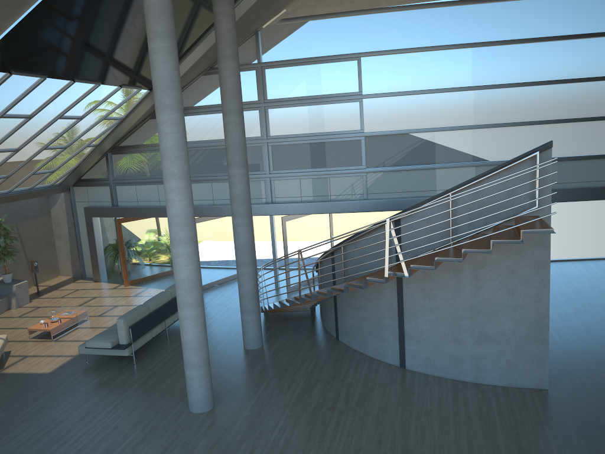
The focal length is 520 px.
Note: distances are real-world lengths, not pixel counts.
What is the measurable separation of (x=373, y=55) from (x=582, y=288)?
24.0ft

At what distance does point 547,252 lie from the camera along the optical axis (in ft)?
24.3

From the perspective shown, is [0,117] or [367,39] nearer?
[0,117]

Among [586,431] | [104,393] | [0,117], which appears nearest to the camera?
[586,431]

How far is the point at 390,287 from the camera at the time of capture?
28.4 ft

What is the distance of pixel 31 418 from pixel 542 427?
7.30 meters

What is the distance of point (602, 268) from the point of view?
539 inches

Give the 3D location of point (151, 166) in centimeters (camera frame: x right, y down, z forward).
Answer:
(-418, -168, 1451)

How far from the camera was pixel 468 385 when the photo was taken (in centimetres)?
803

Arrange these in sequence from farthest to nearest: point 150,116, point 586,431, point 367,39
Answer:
point 150,116 → point 367,39 → point 586,431

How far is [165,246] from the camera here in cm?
1588

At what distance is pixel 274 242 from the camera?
13701 mm

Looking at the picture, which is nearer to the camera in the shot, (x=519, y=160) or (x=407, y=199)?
(x=519, y=160)

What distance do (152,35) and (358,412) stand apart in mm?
5880

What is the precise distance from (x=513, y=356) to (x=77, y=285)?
12.5m

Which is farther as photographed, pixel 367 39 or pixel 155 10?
pixel 367 39

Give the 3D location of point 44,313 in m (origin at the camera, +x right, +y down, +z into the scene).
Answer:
(-6.45, 2.15, 13.11)

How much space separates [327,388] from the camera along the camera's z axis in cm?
824

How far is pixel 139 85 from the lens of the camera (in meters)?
11.8

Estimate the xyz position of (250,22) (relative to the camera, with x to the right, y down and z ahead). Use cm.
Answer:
(-121, -472, 1208)

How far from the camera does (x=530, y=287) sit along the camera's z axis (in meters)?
7.54

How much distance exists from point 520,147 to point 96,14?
31.3 feet

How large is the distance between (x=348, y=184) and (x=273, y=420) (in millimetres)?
6962
